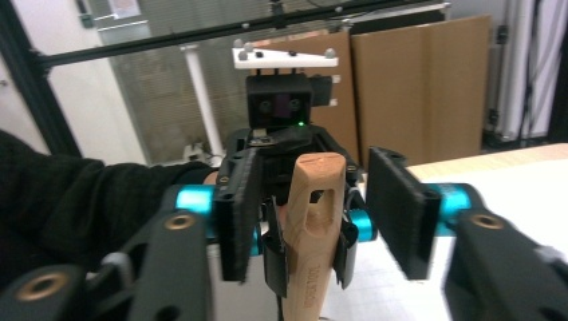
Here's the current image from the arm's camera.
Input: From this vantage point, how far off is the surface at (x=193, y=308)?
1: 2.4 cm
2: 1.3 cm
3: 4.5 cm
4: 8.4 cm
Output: 3: 4.5 cm
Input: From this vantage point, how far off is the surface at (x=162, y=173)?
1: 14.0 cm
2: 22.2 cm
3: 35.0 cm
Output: 3: 35.0 cm
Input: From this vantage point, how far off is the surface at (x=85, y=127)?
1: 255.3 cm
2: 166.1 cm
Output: 1: 255.3 cm
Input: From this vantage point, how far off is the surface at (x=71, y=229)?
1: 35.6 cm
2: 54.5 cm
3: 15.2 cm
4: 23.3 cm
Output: 1: 35.6 cm
